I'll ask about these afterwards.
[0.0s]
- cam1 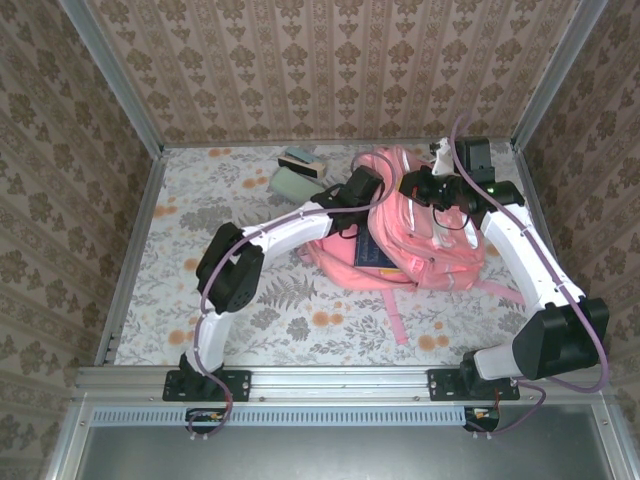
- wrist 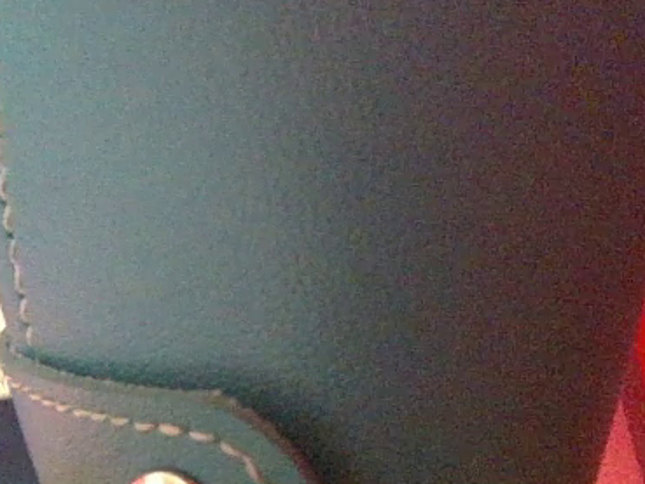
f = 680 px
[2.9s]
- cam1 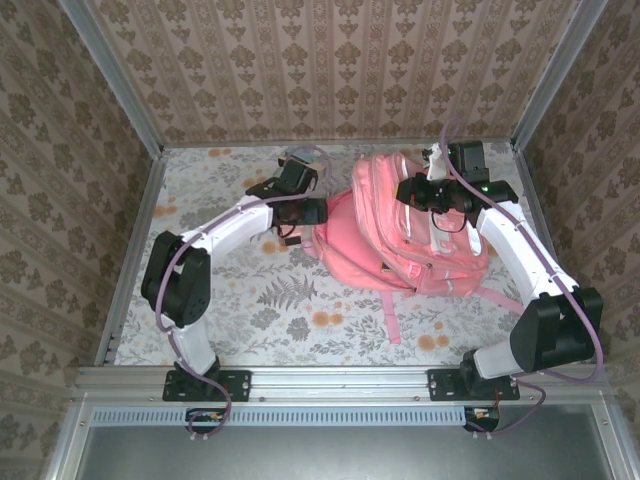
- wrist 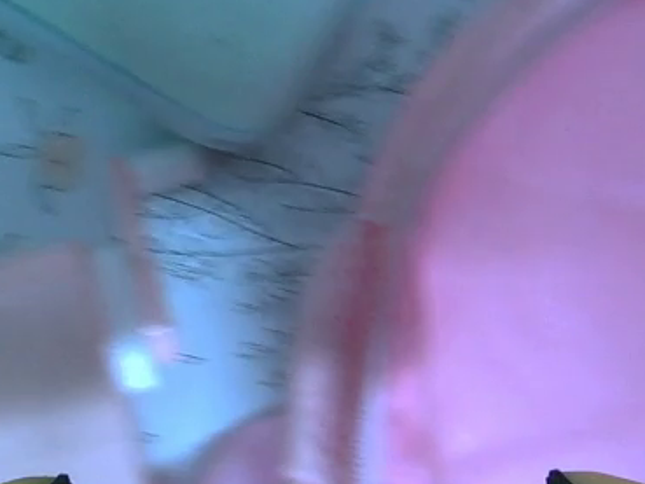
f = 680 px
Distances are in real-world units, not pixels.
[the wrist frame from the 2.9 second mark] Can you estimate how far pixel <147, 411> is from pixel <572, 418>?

Approx. 118mm

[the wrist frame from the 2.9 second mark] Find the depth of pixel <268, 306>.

Approx. 198mm

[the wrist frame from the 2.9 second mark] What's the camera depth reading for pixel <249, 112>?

Approx. 159mm

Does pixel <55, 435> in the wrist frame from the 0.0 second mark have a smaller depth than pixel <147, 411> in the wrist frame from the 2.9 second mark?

Yes

